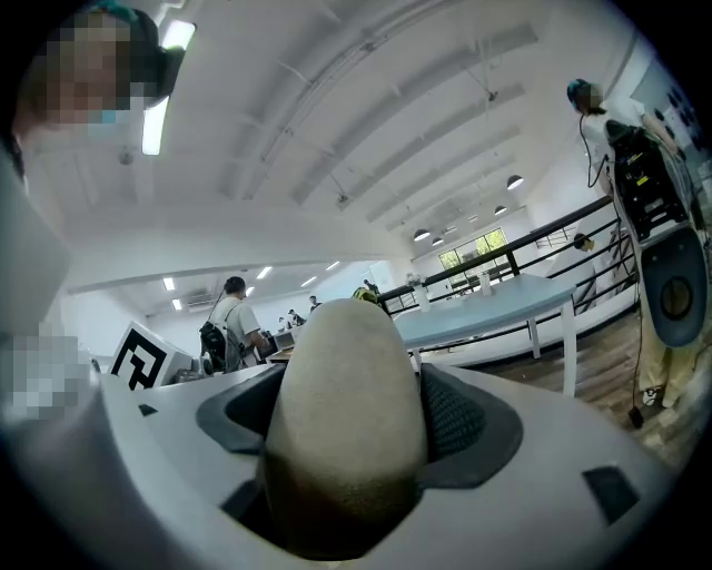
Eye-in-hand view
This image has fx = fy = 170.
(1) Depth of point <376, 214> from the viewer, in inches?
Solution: The camera is 214.7 inches from point <376, 214>.
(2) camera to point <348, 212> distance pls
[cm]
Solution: 481.5 centimeters.
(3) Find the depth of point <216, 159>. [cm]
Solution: Looks like 164.7 centimeters.
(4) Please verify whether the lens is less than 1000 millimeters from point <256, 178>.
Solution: no
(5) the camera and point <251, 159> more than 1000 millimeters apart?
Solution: yes
